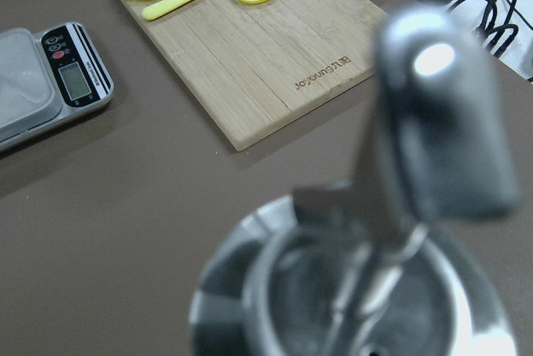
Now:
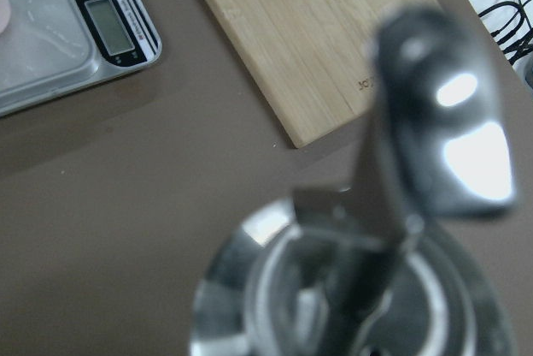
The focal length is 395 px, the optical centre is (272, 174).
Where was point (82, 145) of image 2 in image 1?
[48, 173]
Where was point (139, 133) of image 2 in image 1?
[95, 158]
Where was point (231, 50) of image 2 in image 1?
[181, 84]
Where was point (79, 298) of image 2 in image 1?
[25, 300]
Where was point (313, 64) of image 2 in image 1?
[250, 77]
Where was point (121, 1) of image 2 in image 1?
[86, 62]
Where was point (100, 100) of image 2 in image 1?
[67, 138]
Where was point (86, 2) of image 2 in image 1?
[59, 69]
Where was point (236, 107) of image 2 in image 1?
[181, 126]
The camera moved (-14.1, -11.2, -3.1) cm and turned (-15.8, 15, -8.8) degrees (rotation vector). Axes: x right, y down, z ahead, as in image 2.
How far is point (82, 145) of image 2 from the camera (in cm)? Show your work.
Match in image 1: (48, 173)
Lens distortion: small
Without the rotation = (48, 173) rotated by (15.8, -15, 8.8) degrees = (-124, -8)
Shift in x = -124 - 82 = -206 px
Pixels from centre = -124 - 272 = -396 px
Depth = (focal length · move right - pixels from centre · move ahead) / shift = (395 · (-14.1) - (-396) · (-3.1)) / (-206) = (-5569.5 - 1227.6) / (-206) = -6797.1 / (-206) = 33.0 cm
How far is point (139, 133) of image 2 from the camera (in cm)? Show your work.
Match in image 1: (95, 158)
Lens distortion: small
Without the rotation = (95, 158) rotated by (15.8, -15, 8.8) degrees = (-53, -13)
Shift in x = -53 - 139 = -192 px
Pixels from centre = -53 - 272 = -325 px
Depth = (focal length · move right - pixels from centre · move ahead) / shift = (395 · (-14.1) - (-325) · (-3.1)) / (-192) = (-5569.5 - 1007.5) / (-192) = -6577 / (-192) = 34.3 cm
